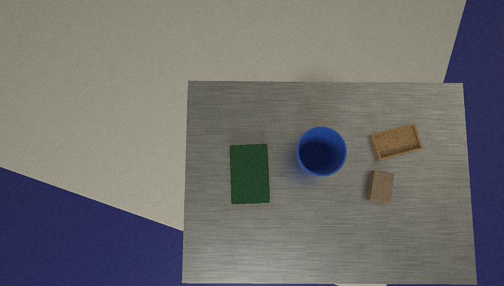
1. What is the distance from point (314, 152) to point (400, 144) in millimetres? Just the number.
157
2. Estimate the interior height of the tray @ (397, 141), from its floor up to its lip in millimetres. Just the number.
8
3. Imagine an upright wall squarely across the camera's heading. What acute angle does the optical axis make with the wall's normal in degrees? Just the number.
82
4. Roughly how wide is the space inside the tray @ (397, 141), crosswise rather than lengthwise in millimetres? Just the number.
42
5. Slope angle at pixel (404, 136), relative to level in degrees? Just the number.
0
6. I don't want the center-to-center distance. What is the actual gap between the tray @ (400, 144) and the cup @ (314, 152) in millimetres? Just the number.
83
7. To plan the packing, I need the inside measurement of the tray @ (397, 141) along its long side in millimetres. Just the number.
74
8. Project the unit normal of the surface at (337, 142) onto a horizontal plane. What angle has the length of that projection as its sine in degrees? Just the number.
82
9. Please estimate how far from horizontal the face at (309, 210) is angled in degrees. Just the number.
0
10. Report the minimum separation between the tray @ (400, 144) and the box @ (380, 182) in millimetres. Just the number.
20
